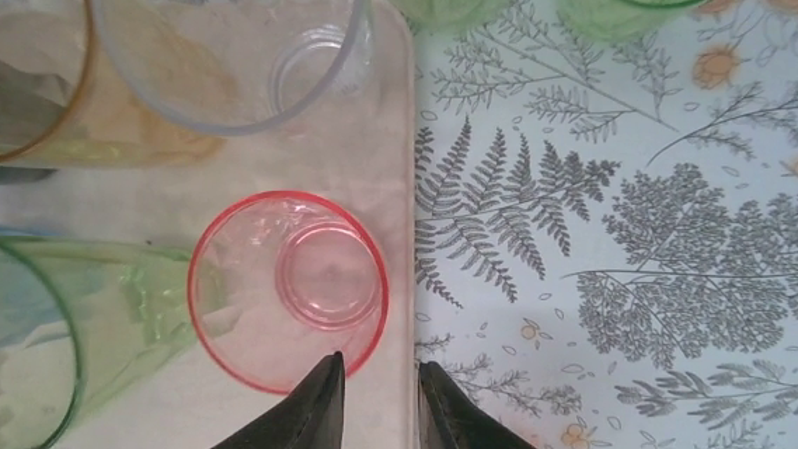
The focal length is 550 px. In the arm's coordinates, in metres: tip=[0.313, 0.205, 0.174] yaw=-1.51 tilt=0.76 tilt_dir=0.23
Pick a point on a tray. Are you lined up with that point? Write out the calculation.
Tray: pixel (345, 152)
Where the gripper would land if lowered vertically: (428, 299)
Offset right in the picture ≈ -0.045 m
Offset up in the picture ≈ 0.081 m
Picture right, in the arm's axes = (cos(yaw), sin(yaw)) = (cos(-1.51), sin(-1.51)) = (0.061, -0.998)
Picture up, in the arm's axes = (-sin(yaw), cos(yaw)) = (0.998, 0.061)
Move = offset right * picture right + offset up * picture up = -0.045 * (0.061, -0.998) + 0.081 * (0.998, 0.061) = (0.078, 0.050) m
New position = tip + move = (0.313, 0.205) + (0.078, 0.050) = (0.391, 0.255) m
Distance to move = sqrt(0.078^2 + 0.050^2) = 0.093 m
Lined up (within 0.02 m)? 0.093 >= 0.02, so no
